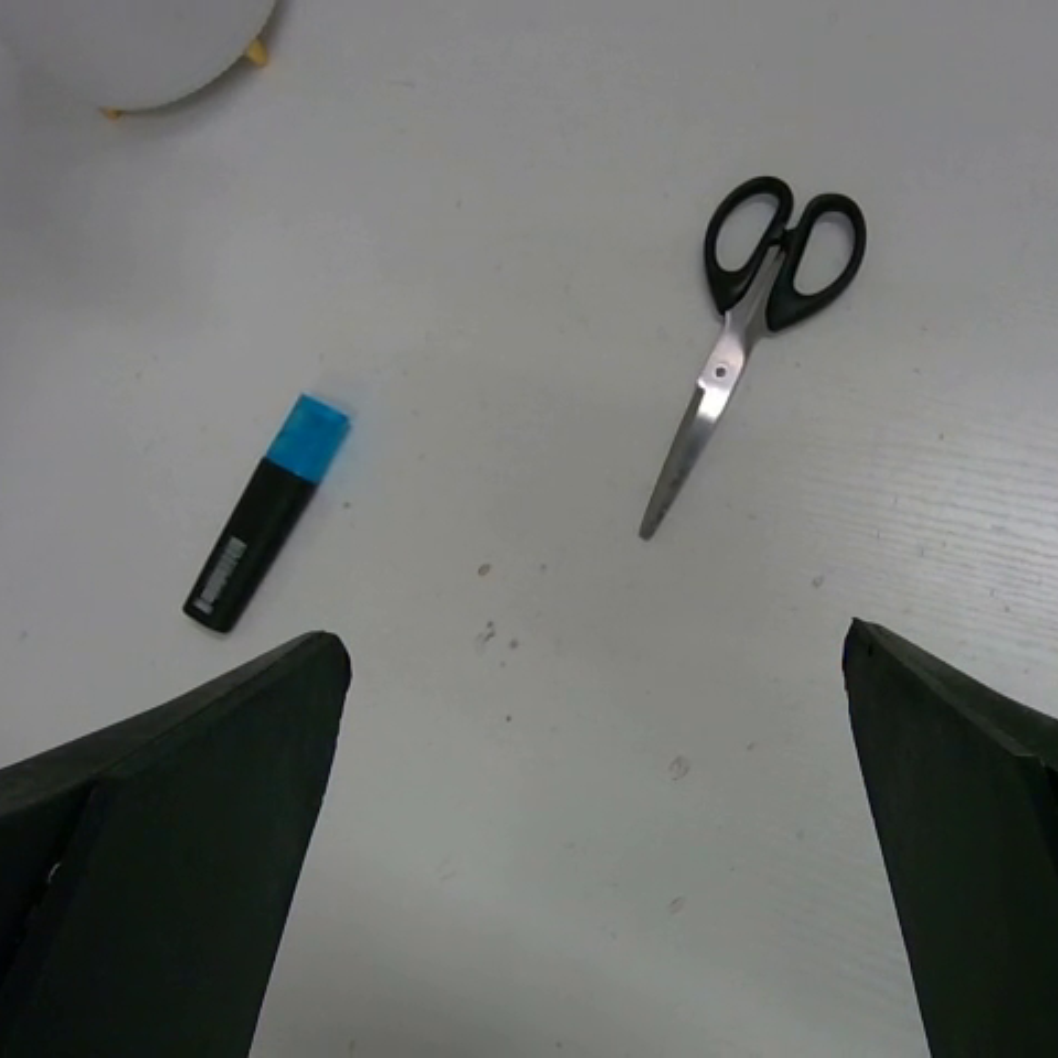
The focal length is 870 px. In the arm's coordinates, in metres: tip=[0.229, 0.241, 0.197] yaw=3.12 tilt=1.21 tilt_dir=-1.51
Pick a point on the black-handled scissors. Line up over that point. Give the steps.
Black-handled scissors: at (759, 298)
Going straight down, the gripper lands at: (722, 743)
Error right in the picture ~ 0.024 m
Error up in the picture ~ 0.171 m
Picture right, in the arm's axes = (cos(yaw), sin(yaw)) = (cos(3.12), sin(3.12)) = (-1.000, 0.022)
Picture up, in the arm's axes = (-sin(yaw), cos(yaw)) = (-0.022, -1.000)
Move = error right * picture right + error up * picture up = 0.024 * (-1.000, 0.022) + 0.171 * (-0.022, -1.000) = (-0.028, -0.170) m
Goal = tip + move = (0.229, 0.241) + (-0.028, -0.170) = (0.201, 0.071) m
Length of the move = sqrt((-0.028)**2 + (-0.170)**2) = 0.172 m
Lined up already (within 0.02 m)? 0.172 >= 0.02, so no
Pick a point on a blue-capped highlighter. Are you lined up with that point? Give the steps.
Blue-capped highlighter: at (283, 483)
Going straight down, the gripper lands at: (722, 743)
Error right in the picture ~ -0.174 m
Error up in the picture ~ 0.107 m
Picture right, in the arm's axes = (cos(yaw), sin(yaw)) = (cos(3.12), sin(3.12)) = (-1.000, 0.022)
Picture up, in the arm's axes = (-sin(yaw), cos(yaw)) = (-0.022, -1.000)
Move = error right * picture right + error up * picture up = -0.174 * (-1.000, 0.022) + 0.107 * (-0.022, -1.000) = (0.172, -0.111) m
Goal = tip + move = (0.229, 0.241) + (0.172, -0.111) = (0.401, 0.130) m
Length of the move = sqrt(0.172**2 + (-0.111)**2) = 0.205 m
Lined up (within 0.02 m)? 0.205 >= 0.02, so no
